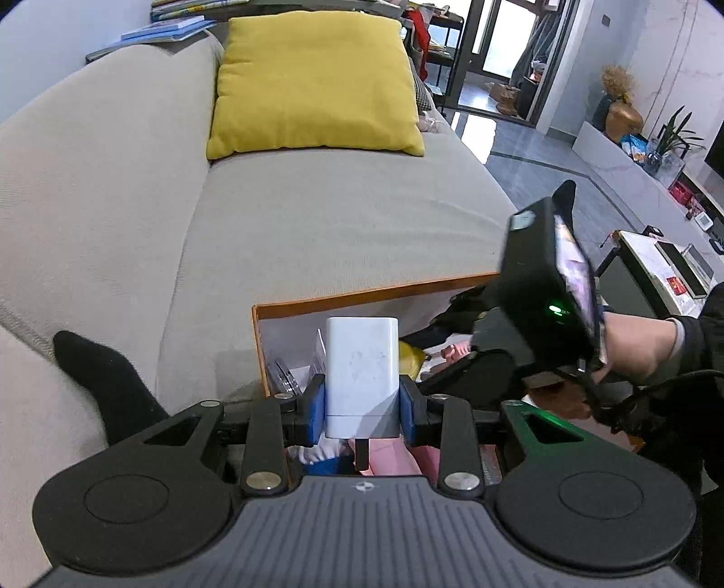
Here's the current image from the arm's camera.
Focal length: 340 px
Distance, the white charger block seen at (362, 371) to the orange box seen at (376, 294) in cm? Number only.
13.2

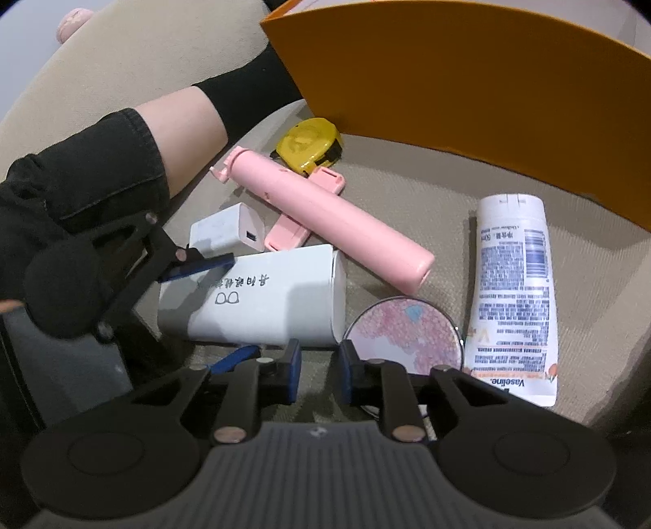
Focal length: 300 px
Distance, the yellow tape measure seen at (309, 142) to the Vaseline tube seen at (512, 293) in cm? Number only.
18.3

